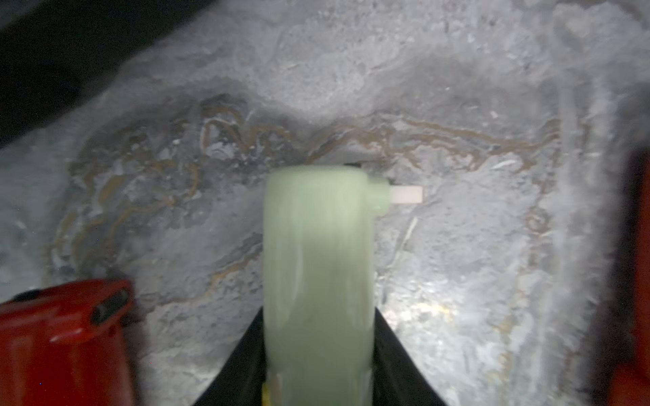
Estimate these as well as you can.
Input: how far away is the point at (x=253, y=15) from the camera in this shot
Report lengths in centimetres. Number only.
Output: 8.7
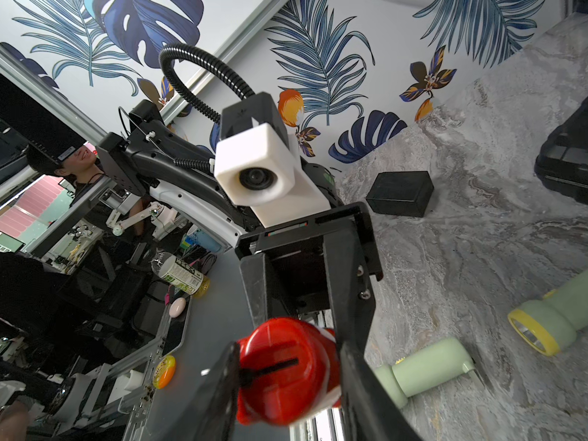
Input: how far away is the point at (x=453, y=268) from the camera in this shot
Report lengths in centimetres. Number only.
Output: 37.6
